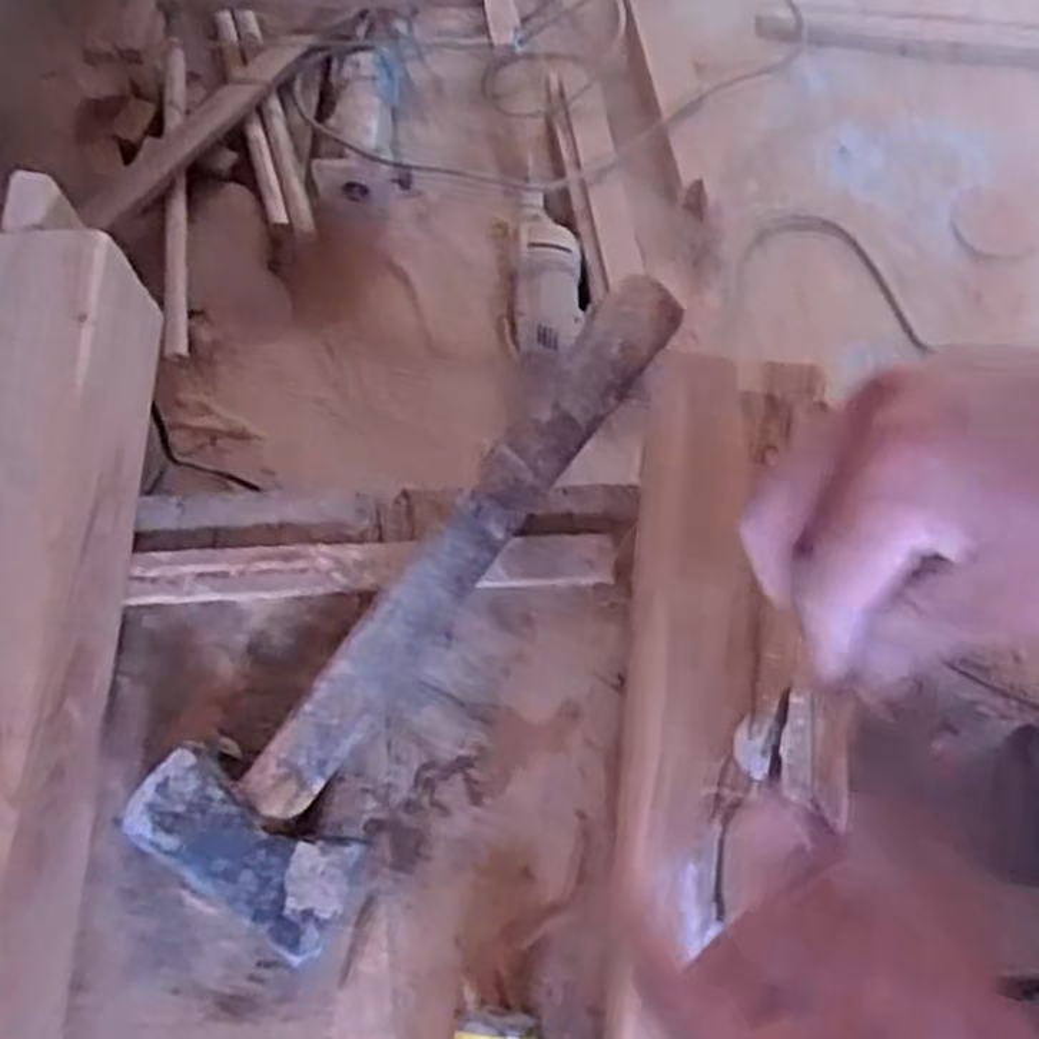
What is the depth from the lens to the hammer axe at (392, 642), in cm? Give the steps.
Edges: (665, 287), (206, 898)
True size across the view ≈ 32.7 cm
Apparent size = √((665 − 206)² + (898 − 287)²) = 764 px
Focal length ≈ 1100 px
Distance from the camera = focal length × true size ÷ apparent size = 1100 × 32.7 ÷ 764 = 47.1 cm
